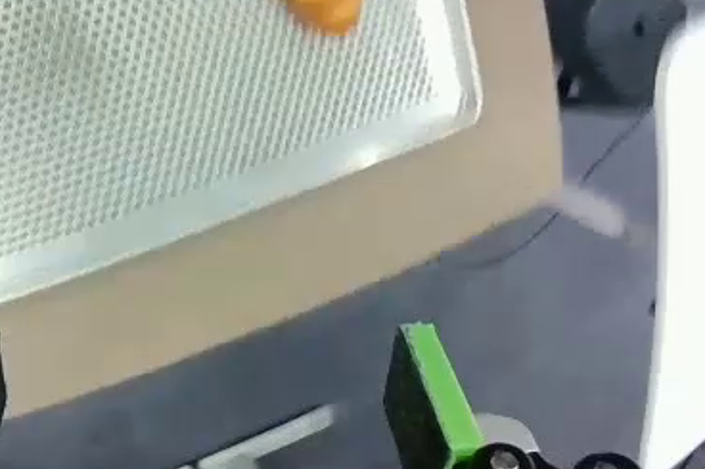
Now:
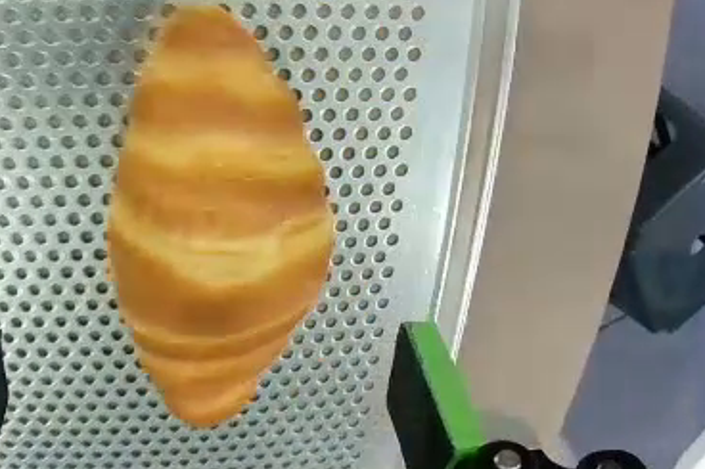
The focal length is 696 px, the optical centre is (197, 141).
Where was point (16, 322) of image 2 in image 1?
[218, 18]
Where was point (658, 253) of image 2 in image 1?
[607, 40]
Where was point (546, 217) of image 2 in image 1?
out of view
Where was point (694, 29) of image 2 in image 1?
out of view
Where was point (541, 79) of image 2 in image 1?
out of view
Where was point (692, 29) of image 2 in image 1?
out of view
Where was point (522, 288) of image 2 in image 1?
out of view
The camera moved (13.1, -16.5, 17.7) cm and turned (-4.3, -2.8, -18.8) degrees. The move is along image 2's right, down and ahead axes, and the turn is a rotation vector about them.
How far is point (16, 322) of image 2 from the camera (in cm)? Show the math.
In image 1: (218, 18)
Lens distortion: too large to triangulate
Estimated depth ≈ 24.8 cm
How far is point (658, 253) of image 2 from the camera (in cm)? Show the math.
In image 1: (607, 40)
Lens distortion: too large to triangulate
Estimated depth ≈ 84.7 cm
